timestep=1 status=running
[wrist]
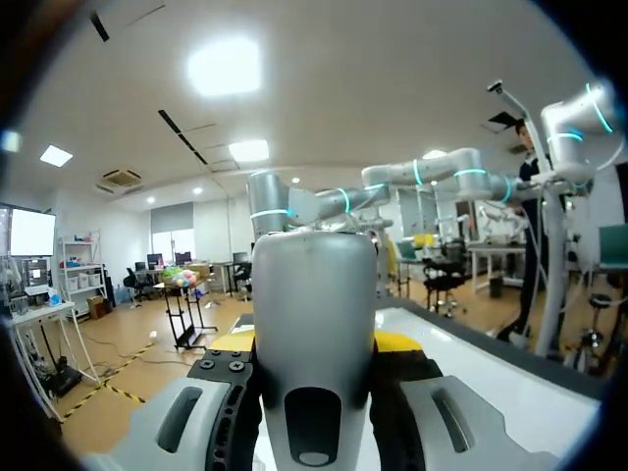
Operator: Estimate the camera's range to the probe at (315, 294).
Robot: 6.9 cm
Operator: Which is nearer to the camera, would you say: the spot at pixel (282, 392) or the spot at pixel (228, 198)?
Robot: The spot at pixel (282, 392)
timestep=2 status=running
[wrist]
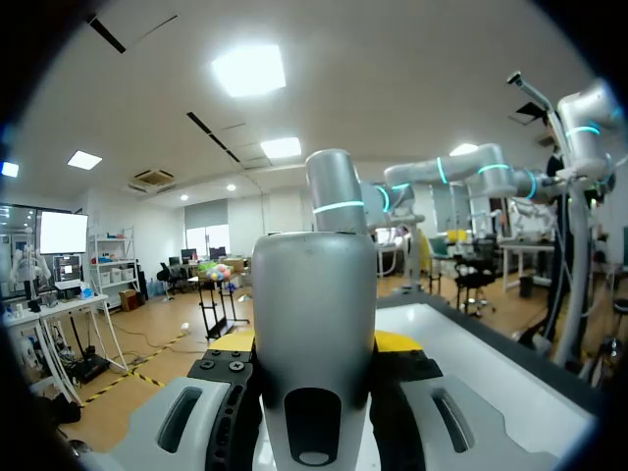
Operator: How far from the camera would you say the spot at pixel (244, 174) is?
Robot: 392.2 cm
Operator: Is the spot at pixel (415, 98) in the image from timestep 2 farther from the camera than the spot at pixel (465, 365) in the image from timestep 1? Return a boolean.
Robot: True
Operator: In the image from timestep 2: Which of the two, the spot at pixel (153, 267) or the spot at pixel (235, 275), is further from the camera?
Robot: The spot at pixel (153, 267)
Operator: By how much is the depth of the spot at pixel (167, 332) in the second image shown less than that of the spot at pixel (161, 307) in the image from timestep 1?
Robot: 113.3 cm
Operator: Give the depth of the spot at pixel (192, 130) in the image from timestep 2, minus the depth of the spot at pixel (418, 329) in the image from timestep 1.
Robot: 156.0 cm
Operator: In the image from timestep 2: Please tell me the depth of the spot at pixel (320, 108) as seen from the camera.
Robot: 218.8 cm
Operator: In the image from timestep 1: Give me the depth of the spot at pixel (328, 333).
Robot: 6.8 cm
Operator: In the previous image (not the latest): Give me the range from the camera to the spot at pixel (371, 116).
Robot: 236.9 cm
